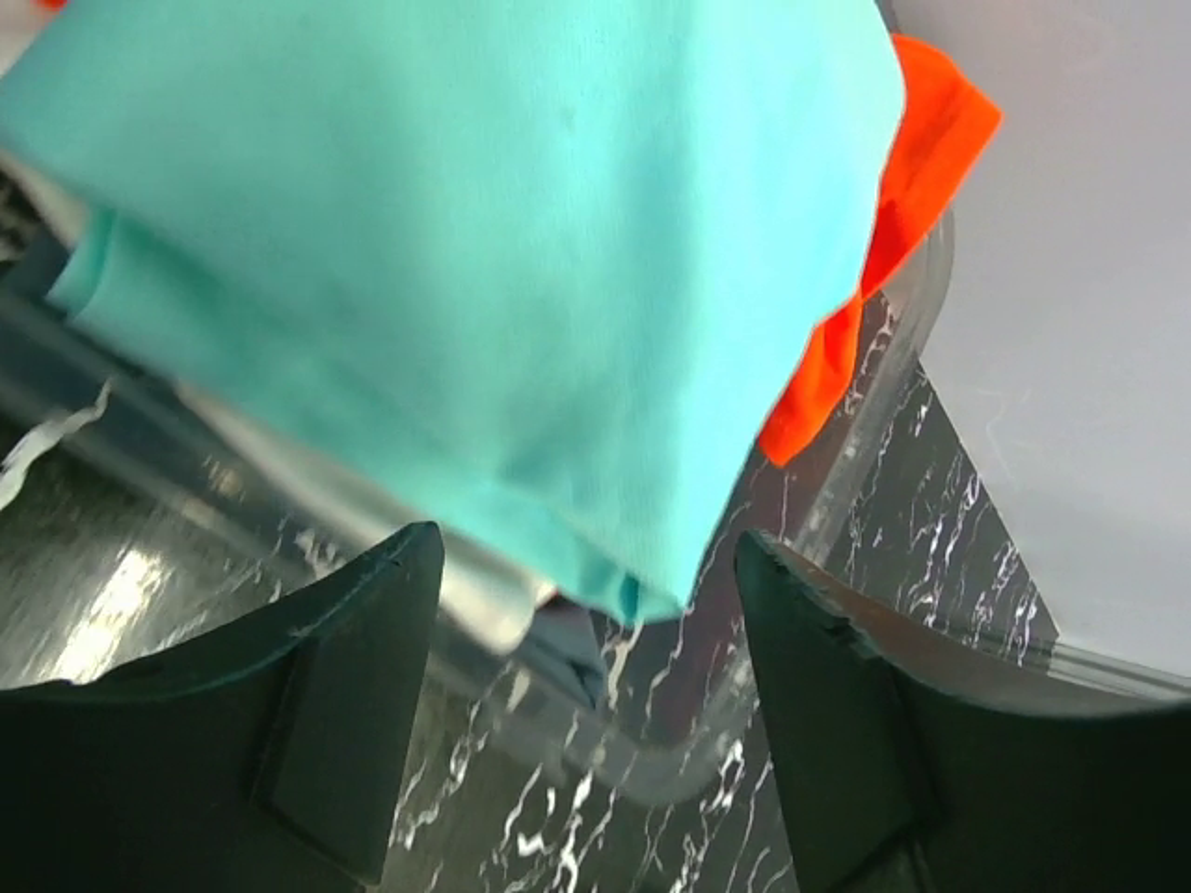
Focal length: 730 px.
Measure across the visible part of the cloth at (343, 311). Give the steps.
Real size ≈ 19.2 cm
Endpoints: (69, 311), (827, 311)
Size in the image = 827 - 69 = 758 px
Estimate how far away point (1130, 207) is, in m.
0.35
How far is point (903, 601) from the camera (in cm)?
56.7
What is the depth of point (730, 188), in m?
0.18
